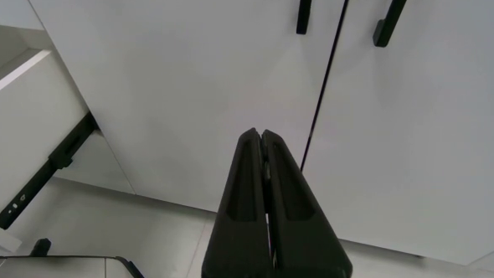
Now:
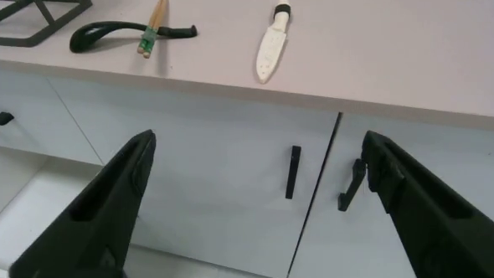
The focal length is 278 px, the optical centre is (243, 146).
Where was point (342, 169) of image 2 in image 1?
out of view
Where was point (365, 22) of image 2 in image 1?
out of view
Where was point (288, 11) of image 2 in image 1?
out of view
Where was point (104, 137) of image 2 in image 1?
out of view
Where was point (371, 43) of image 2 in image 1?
out of view
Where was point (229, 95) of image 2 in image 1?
out of view
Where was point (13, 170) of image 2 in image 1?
out of view
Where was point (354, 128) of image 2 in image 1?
out of view
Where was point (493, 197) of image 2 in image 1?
out of view
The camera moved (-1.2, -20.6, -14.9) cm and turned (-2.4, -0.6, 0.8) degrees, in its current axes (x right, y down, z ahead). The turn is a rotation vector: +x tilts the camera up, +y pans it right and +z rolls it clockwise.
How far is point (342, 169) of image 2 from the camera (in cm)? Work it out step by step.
Same point in image 1: out of view, so can't triangulate
Estimated depth: about 36.1 cm
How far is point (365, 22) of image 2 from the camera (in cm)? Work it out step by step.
Same point in image 1: out of view, so can't triangulate
Estimated depth: about 38.6 cm
